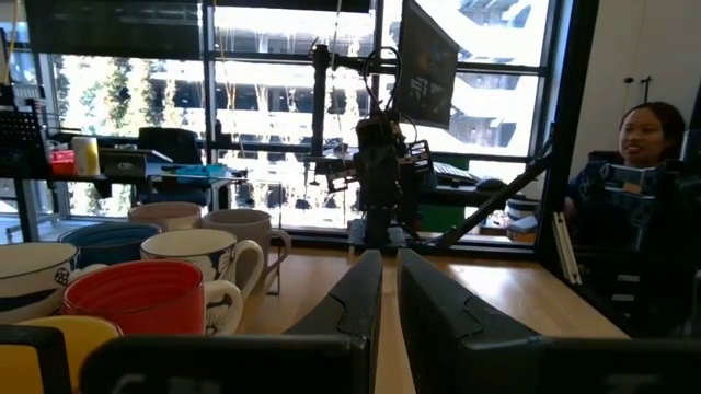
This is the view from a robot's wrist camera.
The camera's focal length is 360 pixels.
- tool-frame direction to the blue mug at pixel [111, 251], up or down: down
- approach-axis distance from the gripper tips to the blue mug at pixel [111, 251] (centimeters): 18.5
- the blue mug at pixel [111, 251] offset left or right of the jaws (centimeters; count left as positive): 22.9
